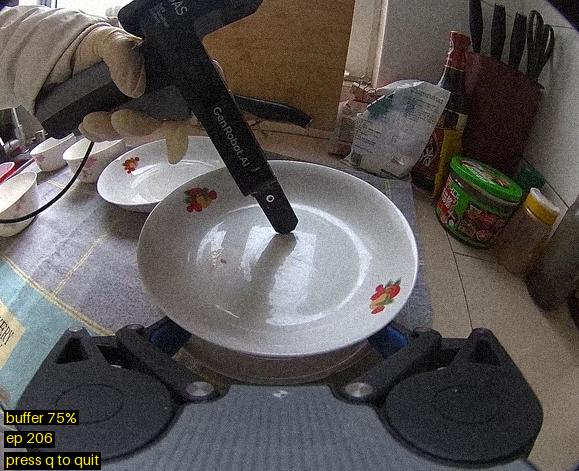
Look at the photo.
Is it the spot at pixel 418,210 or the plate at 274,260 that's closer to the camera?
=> The plate at 274,260
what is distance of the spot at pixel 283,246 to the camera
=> Around 0.176 m
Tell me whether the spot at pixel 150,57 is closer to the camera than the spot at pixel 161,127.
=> Yes
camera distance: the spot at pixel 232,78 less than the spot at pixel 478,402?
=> No
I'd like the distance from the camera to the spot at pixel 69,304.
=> Around 0.180 m
